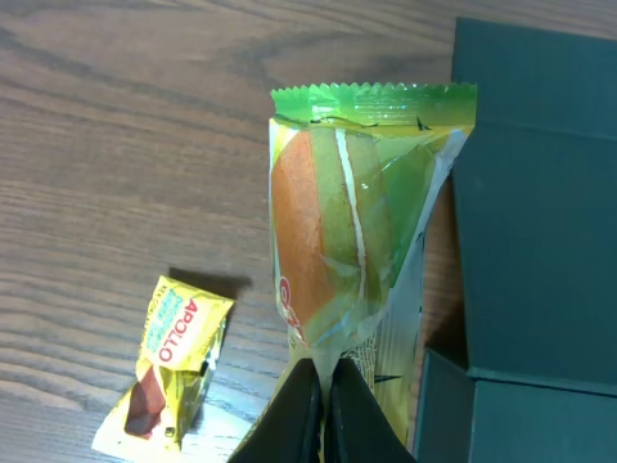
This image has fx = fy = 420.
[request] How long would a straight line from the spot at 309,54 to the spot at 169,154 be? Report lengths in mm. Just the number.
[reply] 123
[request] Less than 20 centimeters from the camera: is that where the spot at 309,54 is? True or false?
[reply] false
